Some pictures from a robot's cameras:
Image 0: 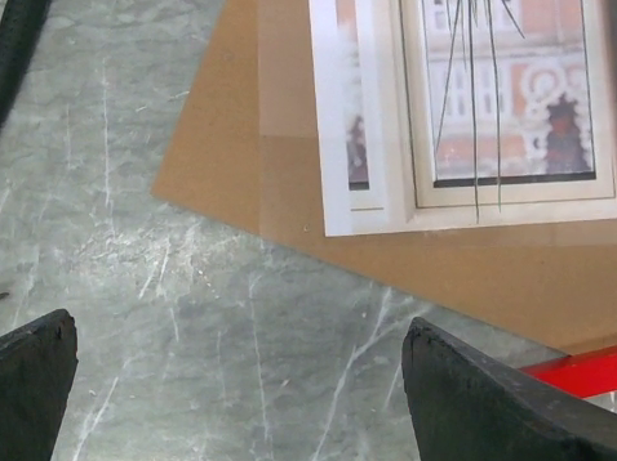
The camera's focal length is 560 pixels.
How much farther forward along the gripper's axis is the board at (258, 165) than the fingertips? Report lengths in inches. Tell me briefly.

Around 6.8 inches to go.

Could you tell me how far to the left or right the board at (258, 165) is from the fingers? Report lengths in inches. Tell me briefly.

Around 0.1 inches right.

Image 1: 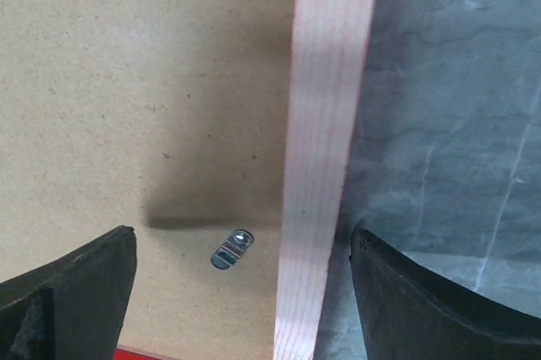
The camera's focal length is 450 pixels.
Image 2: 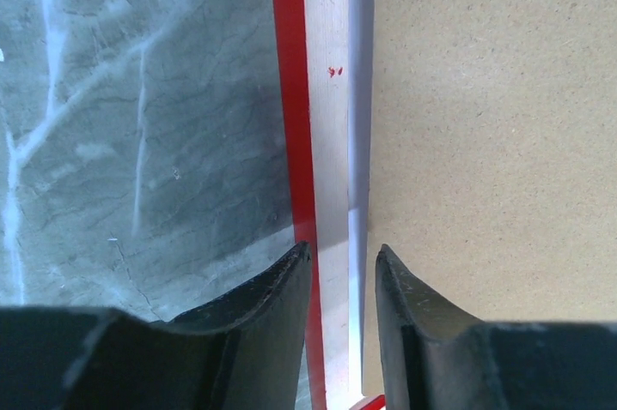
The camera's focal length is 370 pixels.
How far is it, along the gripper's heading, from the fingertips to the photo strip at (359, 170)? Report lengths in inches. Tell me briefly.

1.2 inches more.

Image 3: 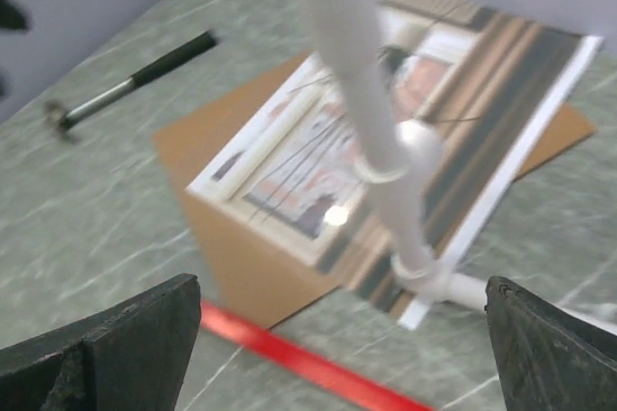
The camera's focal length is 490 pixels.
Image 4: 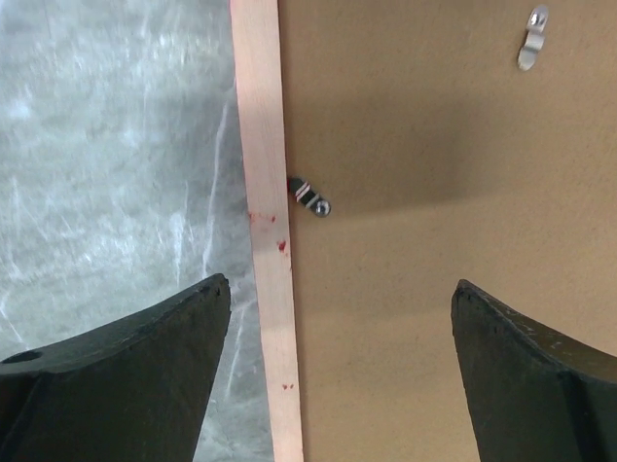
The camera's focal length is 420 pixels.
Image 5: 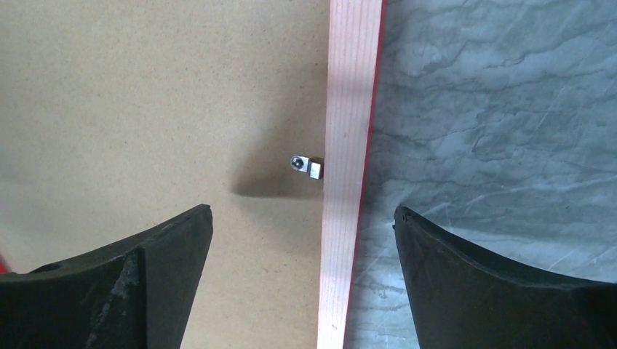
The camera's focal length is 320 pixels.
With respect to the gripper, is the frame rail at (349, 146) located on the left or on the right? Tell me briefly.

I'm going with right.

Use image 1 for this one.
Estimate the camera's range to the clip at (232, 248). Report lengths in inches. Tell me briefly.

About 6.2 inches.

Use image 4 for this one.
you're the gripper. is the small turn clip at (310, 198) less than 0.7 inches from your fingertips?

No

